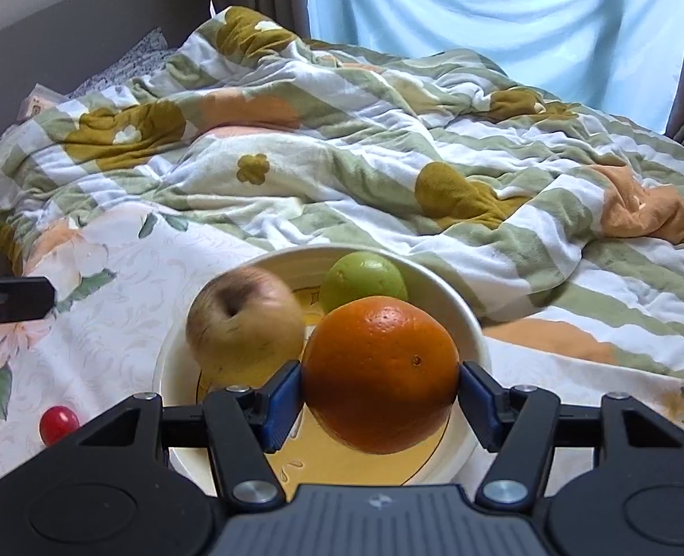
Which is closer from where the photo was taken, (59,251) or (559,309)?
(59,251)

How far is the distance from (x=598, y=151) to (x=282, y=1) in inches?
45.17

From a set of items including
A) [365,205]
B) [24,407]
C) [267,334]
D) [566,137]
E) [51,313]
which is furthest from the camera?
[566,137]

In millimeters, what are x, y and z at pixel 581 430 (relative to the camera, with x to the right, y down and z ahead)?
(53, 35, 81)

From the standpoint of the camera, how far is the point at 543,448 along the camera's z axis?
0.067 m

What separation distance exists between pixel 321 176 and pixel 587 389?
0.556 metres

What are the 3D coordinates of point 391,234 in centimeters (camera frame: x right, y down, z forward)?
(7.4, -6.4, 63.1)

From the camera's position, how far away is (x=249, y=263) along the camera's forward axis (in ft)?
0.958

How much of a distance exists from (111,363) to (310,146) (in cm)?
54.6

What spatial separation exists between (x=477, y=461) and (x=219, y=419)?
0.601 ft

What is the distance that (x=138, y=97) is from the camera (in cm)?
94.1

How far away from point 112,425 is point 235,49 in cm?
109.0

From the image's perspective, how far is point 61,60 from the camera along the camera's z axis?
0.962m

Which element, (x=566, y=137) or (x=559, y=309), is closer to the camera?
(x=559, y=309)

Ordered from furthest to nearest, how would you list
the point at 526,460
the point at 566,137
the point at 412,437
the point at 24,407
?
the point at 566,137 > the point at 24,407 > the point at 412,437 > the point at 526,460

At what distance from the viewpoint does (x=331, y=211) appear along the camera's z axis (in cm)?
67.4

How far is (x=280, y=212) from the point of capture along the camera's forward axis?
678mm

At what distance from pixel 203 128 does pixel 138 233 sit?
58.5 cm

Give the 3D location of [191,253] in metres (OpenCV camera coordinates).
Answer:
(-0.132, -0.021, 0.358)

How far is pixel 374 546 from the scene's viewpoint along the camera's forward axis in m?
0.047

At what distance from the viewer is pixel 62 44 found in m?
0.946

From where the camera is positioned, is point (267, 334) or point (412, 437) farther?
point (267, 334)

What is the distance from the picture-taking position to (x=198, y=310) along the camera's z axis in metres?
0.234
